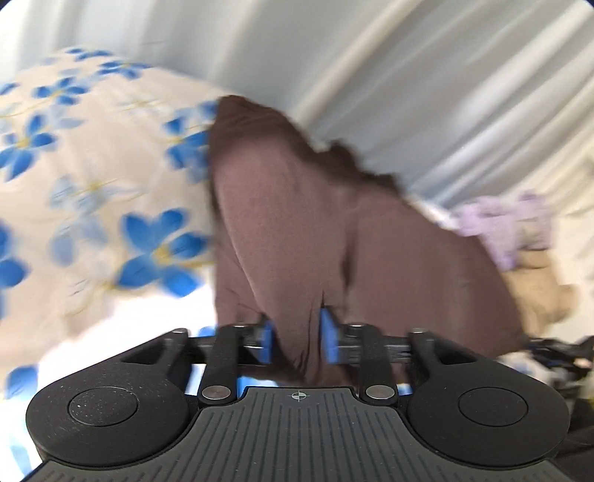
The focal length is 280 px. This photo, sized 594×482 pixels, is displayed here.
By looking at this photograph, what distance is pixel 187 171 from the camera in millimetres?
299

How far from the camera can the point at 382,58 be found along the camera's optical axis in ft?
1.445

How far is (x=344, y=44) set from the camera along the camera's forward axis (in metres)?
0.414

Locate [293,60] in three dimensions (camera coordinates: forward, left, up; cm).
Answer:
(44.7, 1.3, 35.2)

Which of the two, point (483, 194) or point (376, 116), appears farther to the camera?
point (483, 194)

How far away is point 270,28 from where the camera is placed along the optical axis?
384 millimetres

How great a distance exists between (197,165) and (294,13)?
1.077ft

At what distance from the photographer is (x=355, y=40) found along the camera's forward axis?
0.398 m

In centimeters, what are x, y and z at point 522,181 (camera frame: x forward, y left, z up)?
(74.3, -79.6, 22.8)

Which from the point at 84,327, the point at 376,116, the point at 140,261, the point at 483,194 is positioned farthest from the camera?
the point at 483,194

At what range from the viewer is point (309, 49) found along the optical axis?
0.426 meters

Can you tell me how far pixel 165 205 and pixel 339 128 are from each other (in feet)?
1.549

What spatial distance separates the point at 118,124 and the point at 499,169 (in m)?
0.980

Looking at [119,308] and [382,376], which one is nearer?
[382,376]

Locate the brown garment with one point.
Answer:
(316, 230)

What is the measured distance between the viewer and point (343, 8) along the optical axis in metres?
0.345

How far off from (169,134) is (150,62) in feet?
0.919

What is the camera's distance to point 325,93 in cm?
50.0
